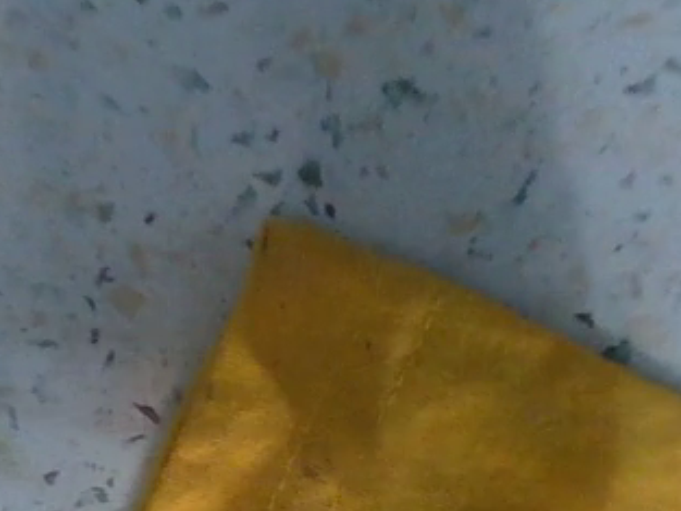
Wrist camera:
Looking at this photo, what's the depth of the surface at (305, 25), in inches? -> 3.4 inches
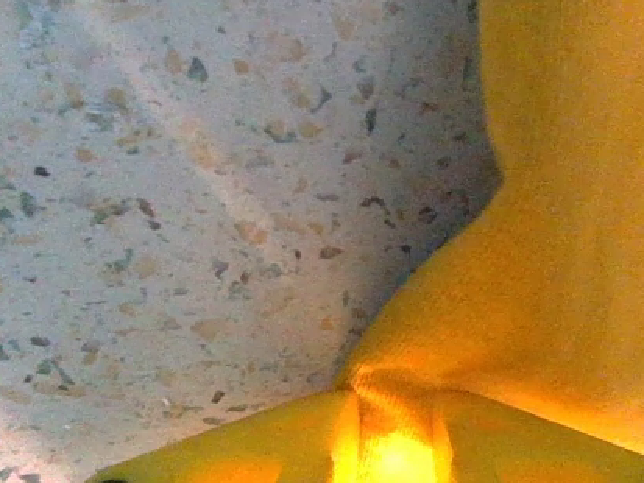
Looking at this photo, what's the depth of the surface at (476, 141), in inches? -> 3.0 inches
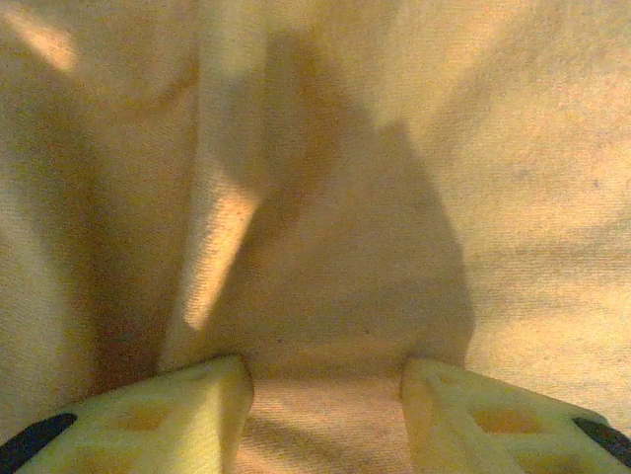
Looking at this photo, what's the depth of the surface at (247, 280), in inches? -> 3.2 inches
